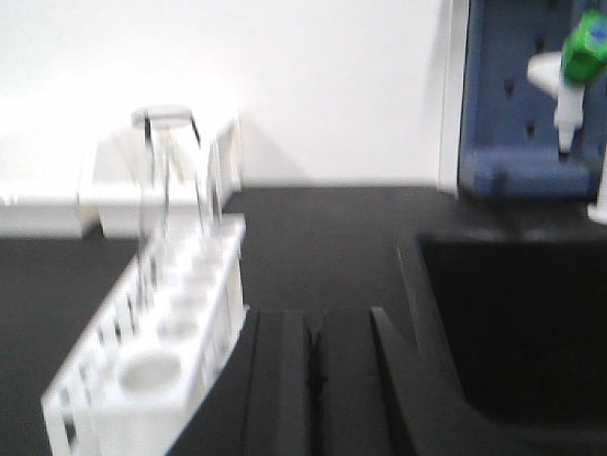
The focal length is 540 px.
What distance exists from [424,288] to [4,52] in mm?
731

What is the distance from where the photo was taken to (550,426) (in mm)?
709

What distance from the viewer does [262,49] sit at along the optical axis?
800mm

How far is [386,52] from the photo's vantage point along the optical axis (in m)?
0.787

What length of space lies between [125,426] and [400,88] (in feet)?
2.098

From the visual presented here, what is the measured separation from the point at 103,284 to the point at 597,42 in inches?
20.30

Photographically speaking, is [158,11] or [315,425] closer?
[315,425]

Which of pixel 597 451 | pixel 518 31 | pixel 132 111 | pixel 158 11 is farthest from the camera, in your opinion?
pixel 132 111

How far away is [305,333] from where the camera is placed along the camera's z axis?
106 millimetres

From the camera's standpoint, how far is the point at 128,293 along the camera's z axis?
354 millimetres

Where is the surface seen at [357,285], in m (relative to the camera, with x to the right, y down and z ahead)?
(0.055, 0.058, 0.556)

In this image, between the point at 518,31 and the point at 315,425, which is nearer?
the point at 315,425

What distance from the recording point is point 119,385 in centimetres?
27.8

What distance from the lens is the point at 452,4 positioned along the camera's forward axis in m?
0.744

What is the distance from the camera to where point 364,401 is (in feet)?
0.290

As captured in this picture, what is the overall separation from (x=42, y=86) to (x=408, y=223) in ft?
1.991

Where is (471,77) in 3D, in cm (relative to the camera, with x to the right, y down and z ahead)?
(23.9, -21.4, 76.2)

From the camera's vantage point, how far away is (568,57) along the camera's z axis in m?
0.462

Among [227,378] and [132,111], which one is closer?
[227,378]

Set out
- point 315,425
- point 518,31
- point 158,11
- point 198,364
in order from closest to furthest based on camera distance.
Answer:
point 315,425, point 198,364, point 518,31, point 158,11

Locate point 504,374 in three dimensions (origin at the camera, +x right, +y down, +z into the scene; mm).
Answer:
(256, 186, 701)

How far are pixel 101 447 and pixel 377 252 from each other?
1.252ft

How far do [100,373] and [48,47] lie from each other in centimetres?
70.4
